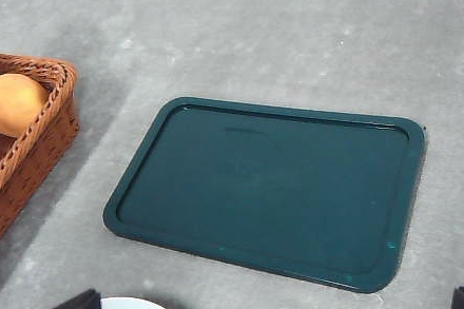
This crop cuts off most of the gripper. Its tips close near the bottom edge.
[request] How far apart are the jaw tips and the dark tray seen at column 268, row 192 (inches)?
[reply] 11.6
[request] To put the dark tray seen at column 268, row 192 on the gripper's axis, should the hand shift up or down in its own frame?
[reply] down
